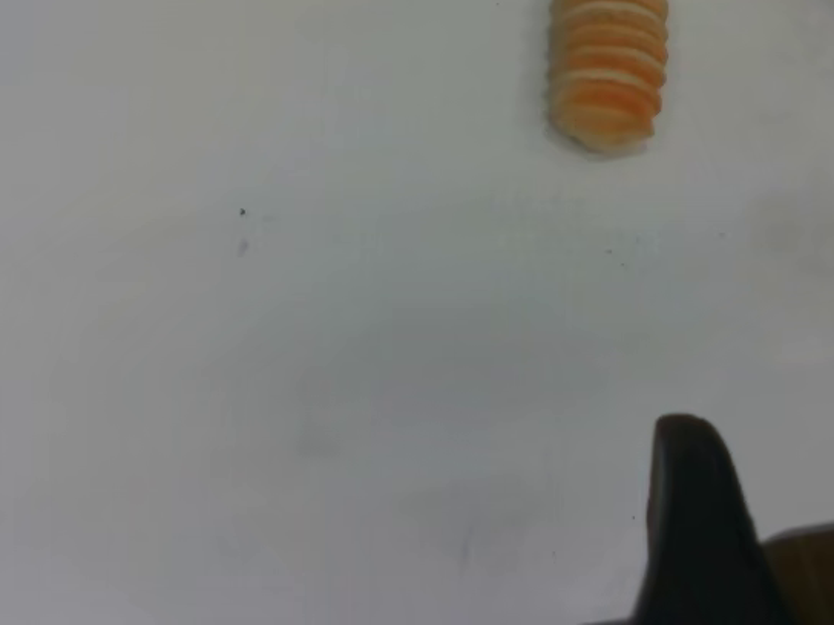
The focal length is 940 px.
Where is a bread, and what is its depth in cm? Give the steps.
Location: (607, 54)
Endpoints: (551, 33), (666, 38)
Size in pixels = sqrt((666 - 551)^2 + (38 - 33)^2) = 115 px
True size ≈ 6.3 cm
Depth = focal length * true size / size in pixels = 940 * 6.3 / 115 = 51.5 cm
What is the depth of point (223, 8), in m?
0.561
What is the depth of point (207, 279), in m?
0.479
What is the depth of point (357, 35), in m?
0.552
